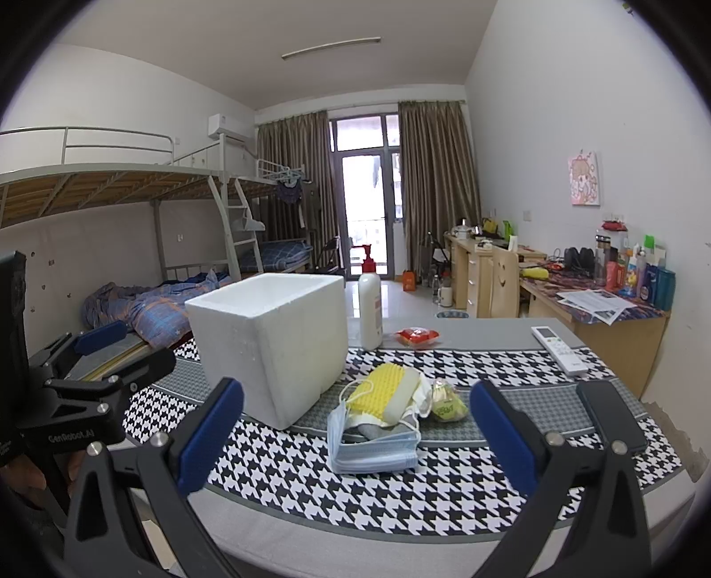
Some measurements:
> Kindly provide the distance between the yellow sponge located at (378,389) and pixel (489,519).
About 22.0 cm, straight-line.
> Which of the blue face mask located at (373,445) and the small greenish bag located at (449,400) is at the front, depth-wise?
The blue face mask is closer to the camera.
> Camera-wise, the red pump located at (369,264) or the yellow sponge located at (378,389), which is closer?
That would be the yellow sponge.
